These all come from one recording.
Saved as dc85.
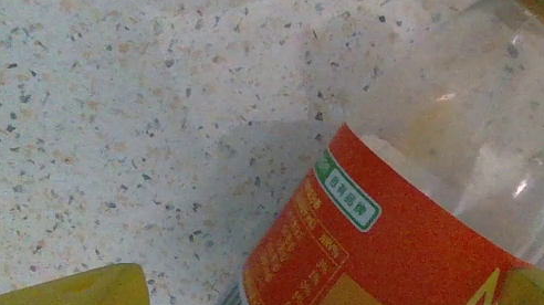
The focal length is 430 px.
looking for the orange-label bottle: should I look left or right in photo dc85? right
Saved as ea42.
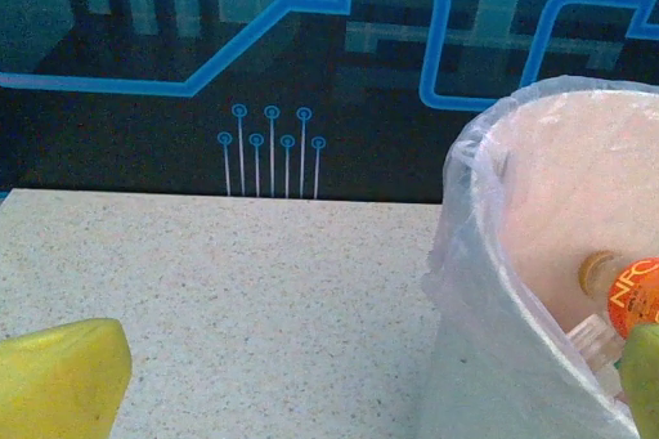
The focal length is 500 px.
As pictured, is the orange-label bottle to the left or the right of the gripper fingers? right
